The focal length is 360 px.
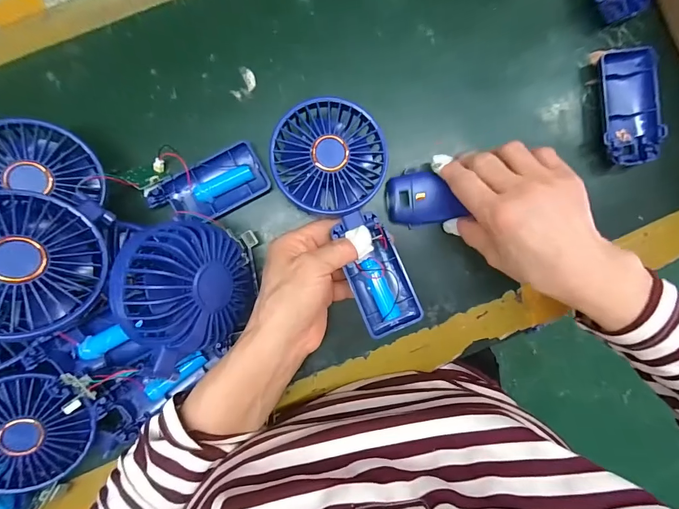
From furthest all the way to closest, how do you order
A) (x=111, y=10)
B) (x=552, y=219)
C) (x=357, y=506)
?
(x=111, y=10), (x=552, y=219), (x=357, y=506)

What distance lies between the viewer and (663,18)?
1.026 ft

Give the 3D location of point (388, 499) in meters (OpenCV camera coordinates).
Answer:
(0.026, 0.128, 0.186)

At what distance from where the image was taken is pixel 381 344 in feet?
1.027

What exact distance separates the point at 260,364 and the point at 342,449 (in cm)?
7.3

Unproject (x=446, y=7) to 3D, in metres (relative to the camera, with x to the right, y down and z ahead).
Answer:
(0.092, -0.212, 0.306)

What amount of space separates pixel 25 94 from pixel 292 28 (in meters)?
0.223

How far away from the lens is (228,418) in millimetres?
239

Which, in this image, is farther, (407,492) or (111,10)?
(111,10)

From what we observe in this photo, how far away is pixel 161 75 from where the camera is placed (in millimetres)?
297

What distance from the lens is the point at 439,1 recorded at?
304 millimetres

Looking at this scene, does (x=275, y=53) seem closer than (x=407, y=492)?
No

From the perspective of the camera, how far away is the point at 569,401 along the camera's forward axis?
3.660 feet

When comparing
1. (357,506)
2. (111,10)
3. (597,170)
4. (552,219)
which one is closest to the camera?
(357,506)

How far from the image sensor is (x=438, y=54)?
0.311m

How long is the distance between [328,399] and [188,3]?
13.70 inches

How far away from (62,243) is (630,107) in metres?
0.454

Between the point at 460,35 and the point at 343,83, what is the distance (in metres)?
0.111

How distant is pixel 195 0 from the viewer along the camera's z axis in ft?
0.963

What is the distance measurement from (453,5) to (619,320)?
11.01 inches

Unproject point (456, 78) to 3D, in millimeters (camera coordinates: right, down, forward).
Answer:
(104, -156, 316)

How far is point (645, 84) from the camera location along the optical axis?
304 mm
